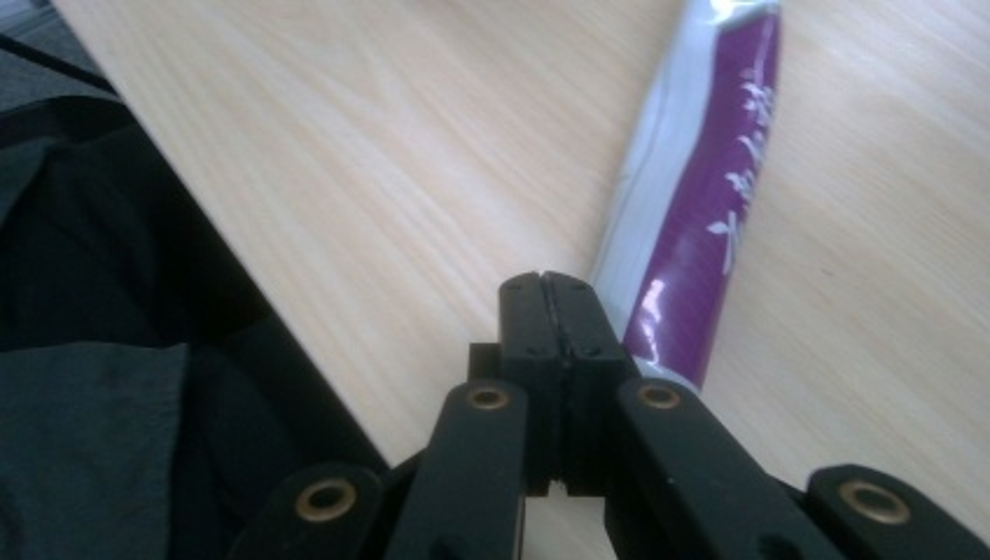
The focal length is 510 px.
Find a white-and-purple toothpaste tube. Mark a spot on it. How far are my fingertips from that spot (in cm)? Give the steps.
Where the fingertips would meet: pixel (534, 309), depth ≈ 11.2 cm
White-and-purple toothpaste tube: pixel (703, 129), depth ≈ 14.4 cm
Ahead = object depth - fingertip depth = 14.4 - 11.2 = 3.2 cm
Right of the fingertips ≈ 5.1 cm
Down from the fingertips ≈ -4.9 cm
Straight-line distance = √(ahead² + right² + down²) = √(3.2² + 5.1² + (-4.9)²) = 7.8 cm
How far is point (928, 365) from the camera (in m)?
0.131
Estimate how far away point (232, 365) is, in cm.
24.4
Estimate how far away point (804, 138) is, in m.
0.158
